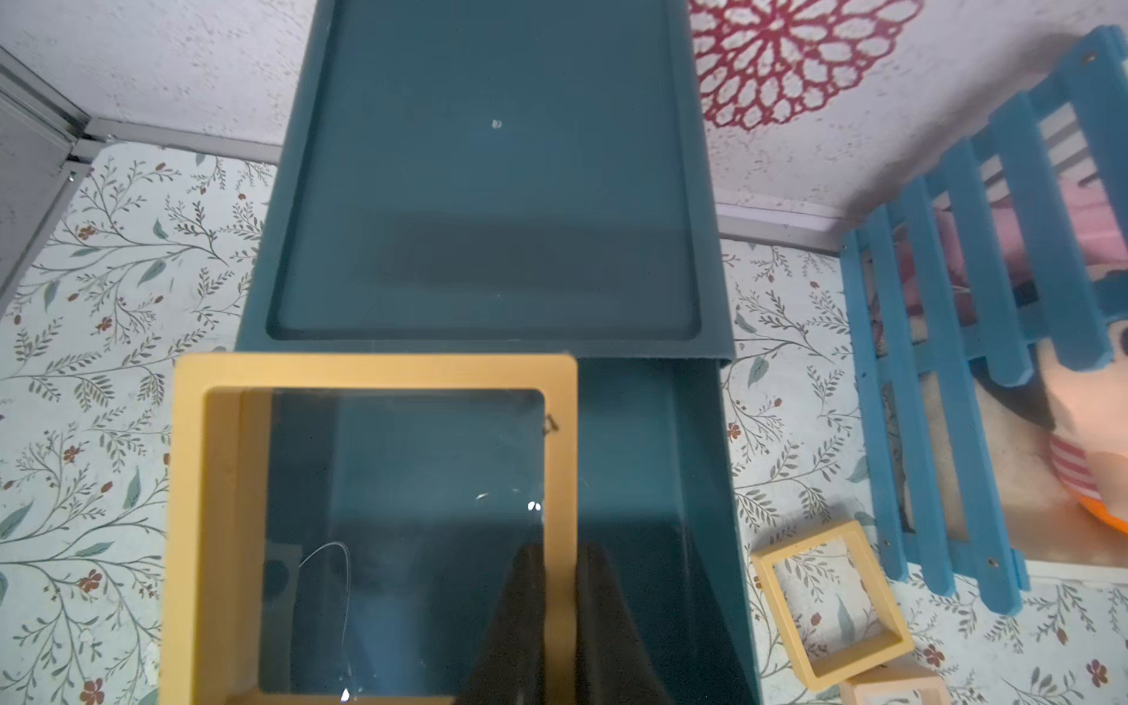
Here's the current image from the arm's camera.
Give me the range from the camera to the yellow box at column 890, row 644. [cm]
Close to 30.5 centimetres.
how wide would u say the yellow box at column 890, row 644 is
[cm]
Approximately 9.4 centimetres.
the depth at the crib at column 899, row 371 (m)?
Somewhere near 0.330 metres.
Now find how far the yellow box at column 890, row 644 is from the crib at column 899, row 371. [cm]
Best guess: 20.0 centimetres.
